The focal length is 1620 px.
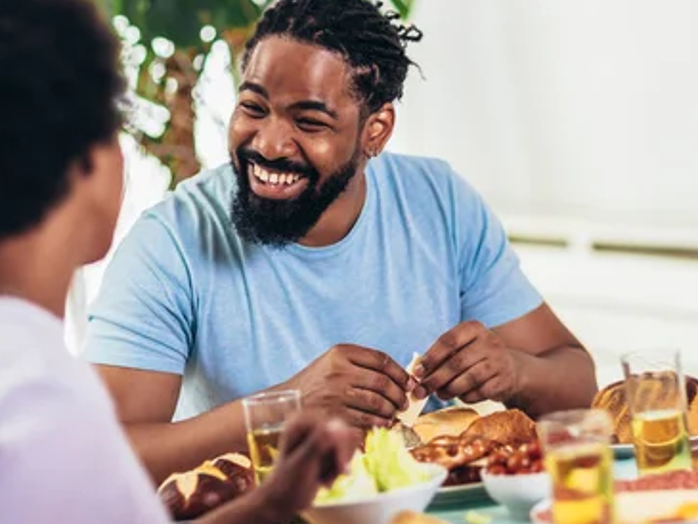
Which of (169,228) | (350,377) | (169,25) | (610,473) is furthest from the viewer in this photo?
(169,25)

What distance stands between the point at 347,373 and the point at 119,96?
752mm

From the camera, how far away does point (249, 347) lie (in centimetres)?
246

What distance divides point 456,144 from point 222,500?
10.6 ft

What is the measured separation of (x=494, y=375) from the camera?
2.26 m

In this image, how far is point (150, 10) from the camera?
12.2 feet

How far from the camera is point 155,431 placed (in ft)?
7.20

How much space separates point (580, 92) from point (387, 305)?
2.04 metres

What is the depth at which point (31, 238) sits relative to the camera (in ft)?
4.51

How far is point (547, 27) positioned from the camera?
452cm

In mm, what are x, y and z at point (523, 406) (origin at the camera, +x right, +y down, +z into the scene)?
(258, 214, 2383)

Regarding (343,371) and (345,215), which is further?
(345,215)

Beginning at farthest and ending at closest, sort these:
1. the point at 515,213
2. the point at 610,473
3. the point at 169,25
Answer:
the point at 515,213 → the point at 169,25 → the point at 610,473

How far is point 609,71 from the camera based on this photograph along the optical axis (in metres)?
4.27

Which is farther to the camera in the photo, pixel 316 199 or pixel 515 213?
pixel 515 213

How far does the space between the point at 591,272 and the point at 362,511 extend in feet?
8.48

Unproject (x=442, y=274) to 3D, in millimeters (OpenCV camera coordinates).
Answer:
(151, 20, 2599)

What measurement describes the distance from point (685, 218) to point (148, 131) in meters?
1.36

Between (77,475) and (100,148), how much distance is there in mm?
303

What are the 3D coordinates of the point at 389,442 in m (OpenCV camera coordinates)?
(0.04, 0.19, 1.73)

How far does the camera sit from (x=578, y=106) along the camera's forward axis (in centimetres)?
444

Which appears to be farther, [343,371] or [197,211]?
[197,211]

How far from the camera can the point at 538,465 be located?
1.73m
